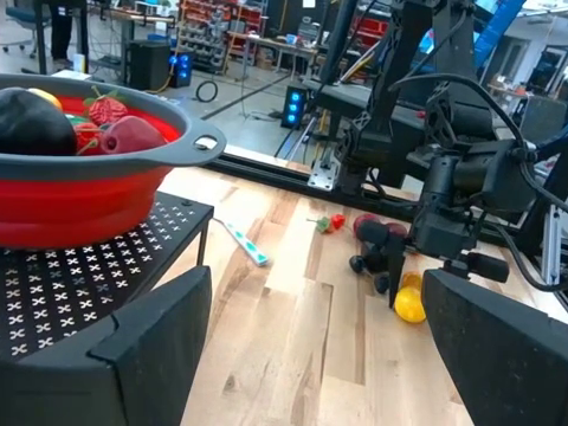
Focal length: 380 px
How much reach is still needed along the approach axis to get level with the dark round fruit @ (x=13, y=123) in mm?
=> 114 millimeters.
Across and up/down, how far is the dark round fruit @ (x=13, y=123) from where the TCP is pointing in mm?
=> Left by 157 millimeters / up by 32 millimeters.
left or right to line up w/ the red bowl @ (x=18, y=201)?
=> Left.
